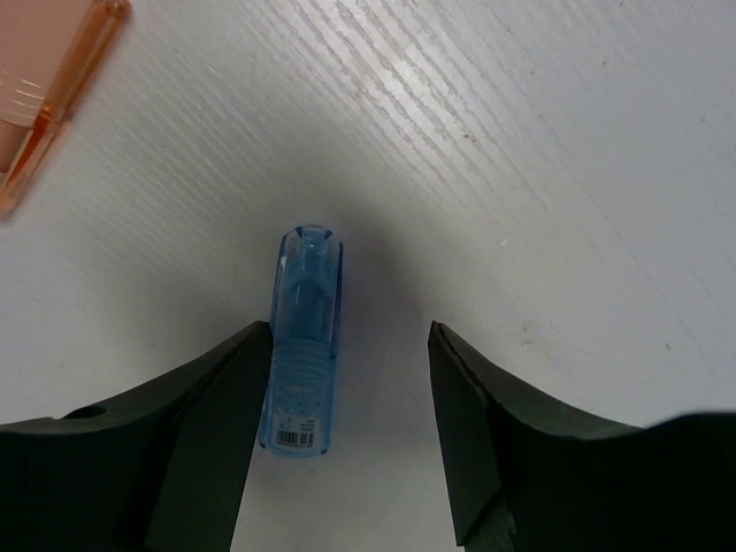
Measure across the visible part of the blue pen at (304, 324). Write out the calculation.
True size ≈ 8.3 cm
Edges: (292, 457), (313, 226)
Size in the image = √((313 − 292)² + (457 − 226)²) = 232 px
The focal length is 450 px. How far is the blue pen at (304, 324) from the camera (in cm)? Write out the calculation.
Depth = focal length × true size ÷ size in the image = 450 × 8.3 ÷ 232 = 16.1 cm
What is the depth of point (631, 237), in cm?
16.0
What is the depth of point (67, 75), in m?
0.124
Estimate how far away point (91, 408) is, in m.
0.078
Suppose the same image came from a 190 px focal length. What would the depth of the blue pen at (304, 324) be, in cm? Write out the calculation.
Depth = focal length × true size ÷ size in the image = 190 × 8.3 ÷ 232 = 6.8 cm
